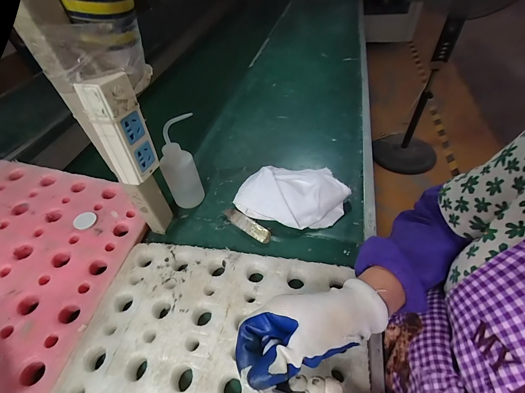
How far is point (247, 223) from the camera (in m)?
0.481
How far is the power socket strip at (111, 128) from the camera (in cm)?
32.8
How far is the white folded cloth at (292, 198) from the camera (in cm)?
50.5
